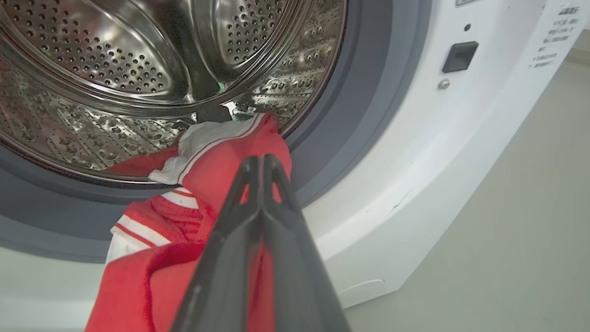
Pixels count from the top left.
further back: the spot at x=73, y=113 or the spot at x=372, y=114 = the spot at x=73, y=113
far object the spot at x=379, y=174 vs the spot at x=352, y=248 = the spot at x=352, y=248
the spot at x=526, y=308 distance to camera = 23.4 inches
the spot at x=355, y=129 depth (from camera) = 9.8 inches
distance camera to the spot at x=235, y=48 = 22.3 inches
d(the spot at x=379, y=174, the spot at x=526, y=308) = 19.9 inches
